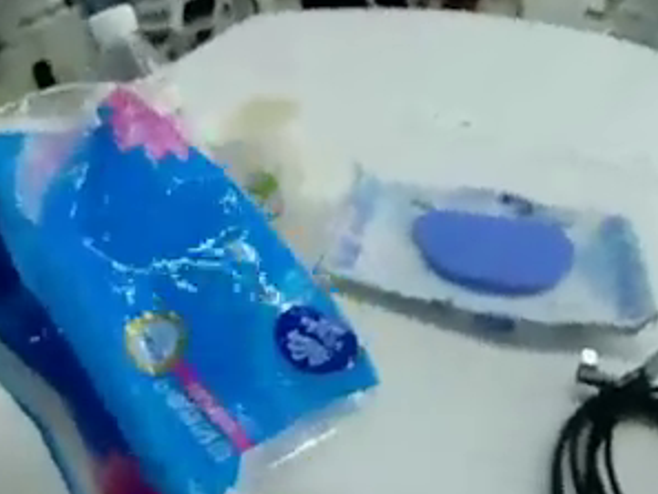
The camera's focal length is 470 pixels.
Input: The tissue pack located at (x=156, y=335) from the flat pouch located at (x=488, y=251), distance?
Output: about 22.5 centimetres
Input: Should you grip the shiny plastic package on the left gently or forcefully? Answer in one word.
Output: Gently
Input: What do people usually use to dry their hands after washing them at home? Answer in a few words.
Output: A hand towel
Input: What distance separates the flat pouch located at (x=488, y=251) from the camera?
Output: about 28.7 centimetres
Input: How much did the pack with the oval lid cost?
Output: I can't tell what it cost from the photo.
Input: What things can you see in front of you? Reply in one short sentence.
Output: I see a shiny blue and pink plastic package, a pale pack with a bluish-purple oval lid, and a coiled black cable on a white surface.
